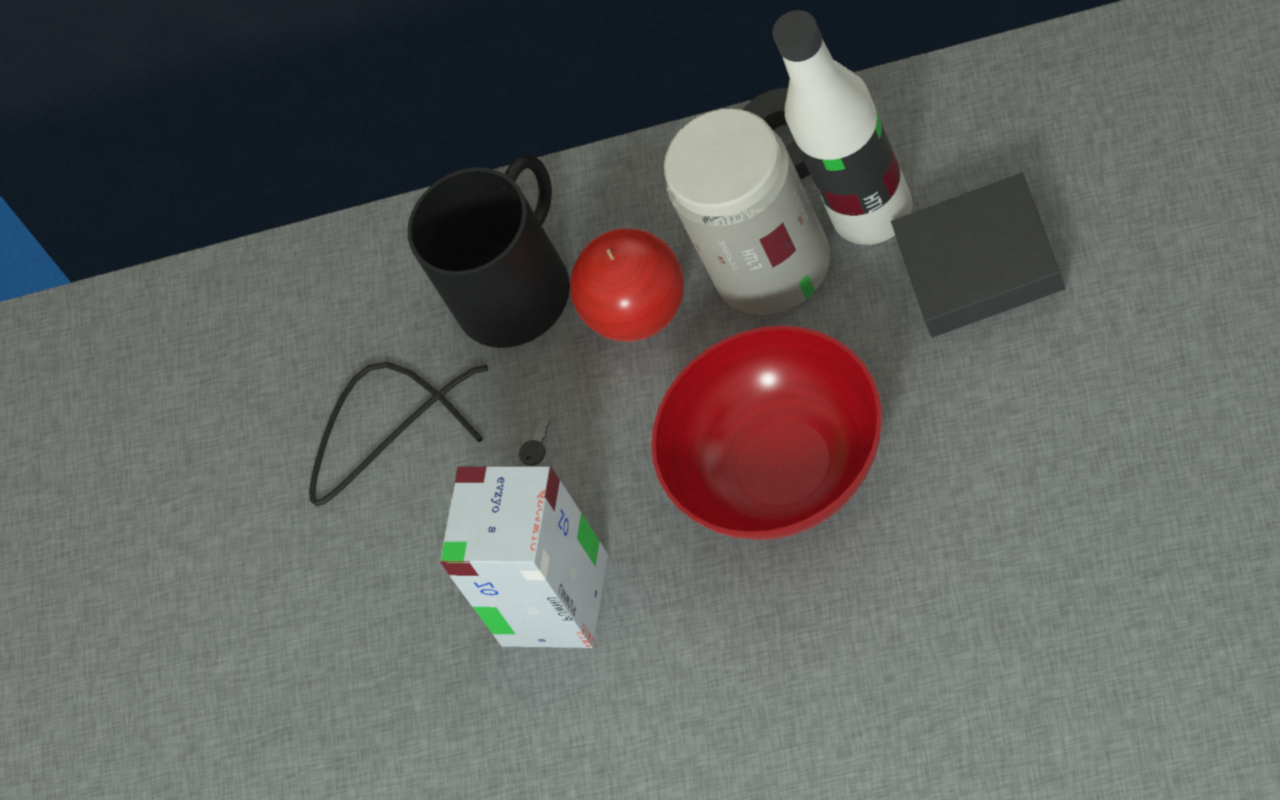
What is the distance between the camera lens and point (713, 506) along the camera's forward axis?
249.6 centimetres

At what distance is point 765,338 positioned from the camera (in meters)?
2.515

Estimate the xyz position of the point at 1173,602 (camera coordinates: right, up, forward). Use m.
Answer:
(0.352, -0.134, 2.383)

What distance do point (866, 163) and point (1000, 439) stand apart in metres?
0.213

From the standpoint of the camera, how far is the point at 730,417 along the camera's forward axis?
2.534 m

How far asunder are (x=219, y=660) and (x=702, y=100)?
0.813 metres

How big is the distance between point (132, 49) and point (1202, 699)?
1128mm

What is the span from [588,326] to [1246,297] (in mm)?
464

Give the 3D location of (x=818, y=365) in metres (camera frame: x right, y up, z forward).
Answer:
(0.124, 0.024, 2.514)

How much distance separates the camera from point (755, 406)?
253.5 centimetres

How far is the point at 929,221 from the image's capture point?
2550mm

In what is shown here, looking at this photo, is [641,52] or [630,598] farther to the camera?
[641,52]

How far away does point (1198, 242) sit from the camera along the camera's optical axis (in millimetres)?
2509

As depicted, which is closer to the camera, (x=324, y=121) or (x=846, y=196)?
(x=846, y=196)

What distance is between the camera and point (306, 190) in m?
3.192

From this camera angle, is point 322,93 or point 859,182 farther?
point 322,93

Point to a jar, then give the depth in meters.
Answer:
(746, 211), 2.466 meters

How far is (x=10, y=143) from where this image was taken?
3082 mm
